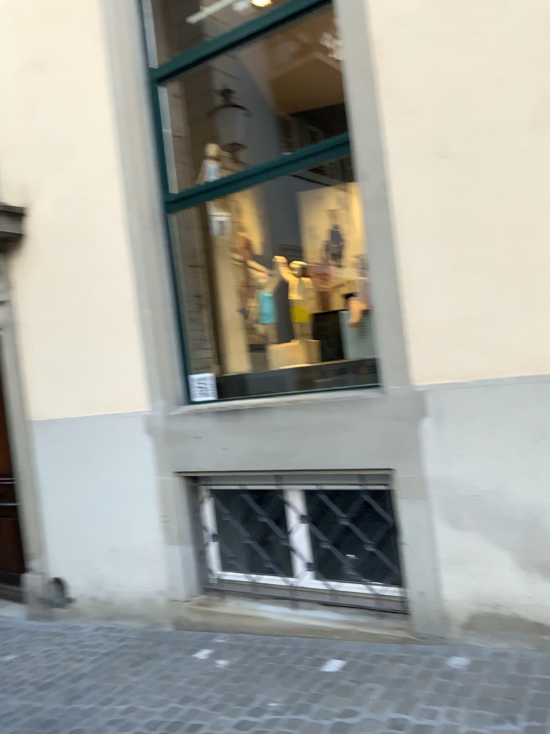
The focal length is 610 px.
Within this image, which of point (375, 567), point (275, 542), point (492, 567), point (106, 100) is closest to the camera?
point (492, 567)

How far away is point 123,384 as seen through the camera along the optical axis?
167 inches

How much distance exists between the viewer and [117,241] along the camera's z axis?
4.22m

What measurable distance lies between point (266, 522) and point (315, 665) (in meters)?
1.09

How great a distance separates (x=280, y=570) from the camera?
12.2ft

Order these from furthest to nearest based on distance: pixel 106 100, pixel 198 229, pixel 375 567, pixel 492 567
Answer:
pixel 198 229 → pixel 106 100 → pixel 375 567 → pixel 492 567

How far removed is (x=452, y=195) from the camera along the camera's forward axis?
2.91 metres

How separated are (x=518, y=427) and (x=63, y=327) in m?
3.28

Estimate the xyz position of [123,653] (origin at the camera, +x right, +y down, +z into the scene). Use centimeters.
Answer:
(-91, 179, 371)

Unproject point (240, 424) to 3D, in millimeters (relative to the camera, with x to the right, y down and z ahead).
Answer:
(-200, 394, 3691)

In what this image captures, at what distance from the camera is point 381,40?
3.08 m

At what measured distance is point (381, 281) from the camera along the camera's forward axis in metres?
3.19

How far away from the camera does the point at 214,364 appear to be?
454cm

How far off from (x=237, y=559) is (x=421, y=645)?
134 cm

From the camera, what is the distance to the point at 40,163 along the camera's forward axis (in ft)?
15.1

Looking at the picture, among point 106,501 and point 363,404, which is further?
point 106,501

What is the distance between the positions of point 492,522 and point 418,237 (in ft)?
4.60

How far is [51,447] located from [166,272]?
1.75 meters

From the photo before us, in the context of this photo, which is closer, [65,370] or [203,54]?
[203,54]

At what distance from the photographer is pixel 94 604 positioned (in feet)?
14.7

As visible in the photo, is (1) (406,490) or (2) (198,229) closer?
(1) (406,490)

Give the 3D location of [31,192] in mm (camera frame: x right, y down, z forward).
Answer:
(-1857, -1278, 4691)

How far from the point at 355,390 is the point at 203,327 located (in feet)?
4.22
